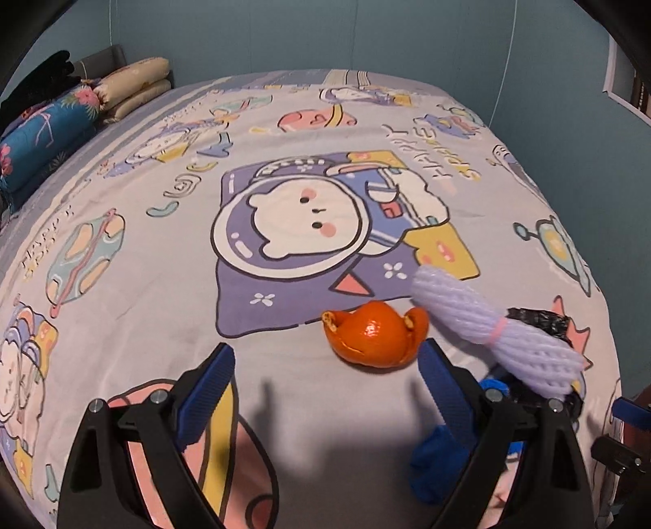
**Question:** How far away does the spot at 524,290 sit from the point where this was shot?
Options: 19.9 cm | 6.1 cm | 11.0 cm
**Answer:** 19.9 cm

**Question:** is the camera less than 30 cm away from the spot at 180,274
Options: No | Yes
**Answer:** Yes

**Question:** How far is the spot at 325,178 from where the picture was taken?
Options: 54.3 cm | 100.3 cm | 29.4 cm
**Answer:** 29.4 cm

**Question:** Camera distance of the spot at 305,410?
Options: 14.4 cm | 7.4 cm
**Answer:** 14.4 cm

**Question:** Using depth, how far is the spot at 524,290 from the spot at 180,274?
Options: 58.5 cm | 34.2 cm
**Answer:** 34.2 cm

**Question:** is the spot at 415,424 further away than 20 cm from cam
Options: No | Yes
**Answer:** No

